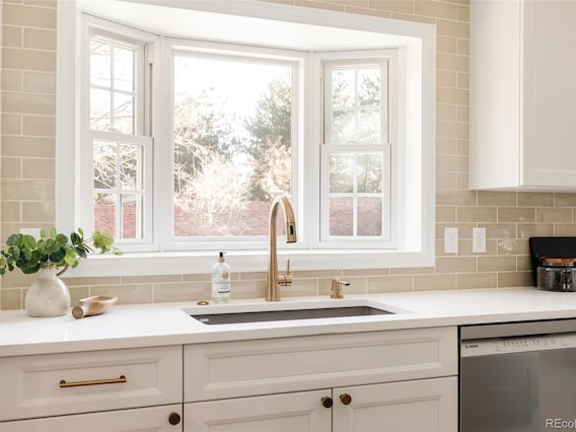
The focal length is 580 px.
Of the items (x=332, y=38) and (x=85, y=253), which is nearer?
(x=85, y=253)

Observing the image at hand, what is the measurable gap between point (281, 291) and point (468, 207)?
998 millimetres

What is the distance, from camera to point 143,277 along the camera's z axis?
228 cm

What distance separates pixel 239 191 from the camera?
277 cm

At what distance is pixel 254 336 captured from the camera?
1761 mm

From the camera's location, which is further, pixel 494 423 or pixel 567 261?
pixel 567 261

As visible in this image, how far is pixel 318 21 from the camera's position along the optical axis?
2.52m

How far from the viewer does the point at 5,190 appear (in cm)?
206

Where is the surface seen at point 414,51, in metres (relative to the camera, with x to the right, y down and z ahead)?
(0.60, -0.78, 2.75)

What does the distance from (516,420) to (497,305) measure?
0.42 metres

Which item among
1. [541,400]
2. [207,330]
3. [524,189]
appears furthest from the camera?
[524,189]

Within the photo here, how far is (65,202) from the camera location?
84.1 inches

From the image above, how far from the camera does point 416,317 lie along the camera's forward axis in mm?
1963

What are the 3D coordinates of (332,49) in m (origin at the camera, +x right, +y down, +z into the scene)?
(0.22, -0.82, 2.84)

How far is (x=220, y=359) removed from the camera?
1.74 meters

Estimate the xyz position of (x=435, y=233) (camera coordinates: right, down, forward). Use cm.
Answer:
(69, 8, 270)

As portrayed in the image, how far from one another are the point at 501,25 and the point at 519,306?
4.07 ft

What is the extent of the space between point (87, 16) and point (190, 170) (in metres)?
0.77

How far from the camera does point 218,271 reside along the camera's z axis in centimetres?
227

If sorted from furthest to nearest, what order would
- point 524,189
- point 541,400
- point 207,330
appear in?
point 524,189 → point 541,400 → point 207,330

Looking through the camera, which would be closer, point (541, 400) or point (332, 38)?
point (541, 400)

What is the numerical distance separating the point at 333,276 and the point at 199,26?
123cm

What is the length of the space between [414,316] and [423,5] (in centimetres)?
152
